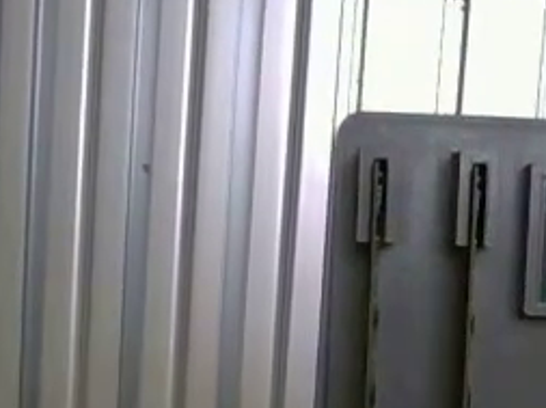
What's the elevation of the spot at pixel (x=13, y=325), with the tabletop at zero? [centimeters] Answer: 0.0 centimeters
